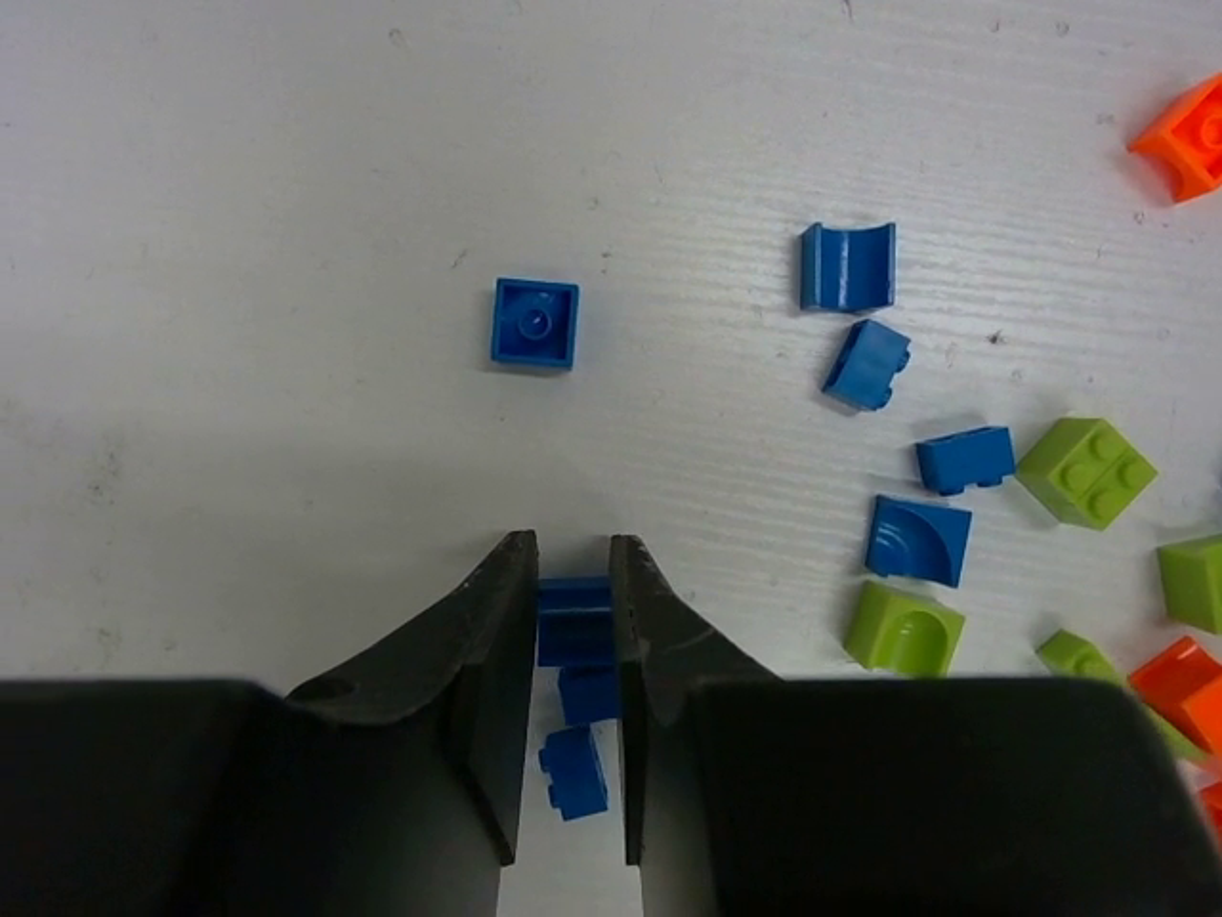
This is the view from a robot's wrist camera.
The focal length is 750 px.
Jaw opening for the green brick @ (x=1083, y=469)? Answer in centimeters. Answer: 2 centimeters
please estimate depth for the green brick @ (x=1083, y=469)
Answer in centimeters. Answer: 14 centimeters
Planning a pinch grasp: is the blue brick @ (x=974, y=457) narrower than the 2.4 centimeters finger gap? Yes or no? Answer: yes
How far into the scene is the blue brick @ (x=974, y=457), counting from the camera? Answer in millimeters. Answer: 146 millimeters
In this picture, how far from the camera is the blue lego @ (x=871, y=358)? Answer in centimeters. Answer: 14 centimeters
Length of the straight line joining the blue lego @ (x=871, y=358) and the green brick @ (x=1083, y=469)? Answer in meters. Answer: 0.04 meters
